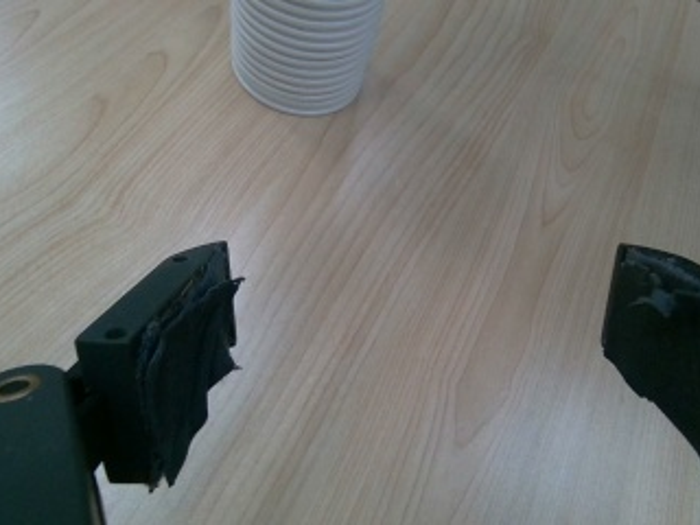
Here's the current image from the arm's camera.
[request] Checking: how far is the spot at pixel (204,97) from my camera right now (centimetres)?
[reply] It's 25 cm away.
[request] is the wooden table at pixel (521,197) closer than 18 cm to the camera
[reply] No.
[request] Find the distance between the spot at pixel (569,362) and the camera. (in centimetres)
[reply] Maybe 22 cm.
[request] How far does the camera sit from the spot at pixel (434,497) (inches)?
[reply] 7 in from the camera.
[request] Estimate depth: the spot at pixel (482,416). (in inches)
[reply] I'd say 8 in.
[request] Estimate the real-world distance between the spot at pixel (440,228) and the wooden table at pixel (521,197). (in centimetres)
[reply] Just about 5 cm.
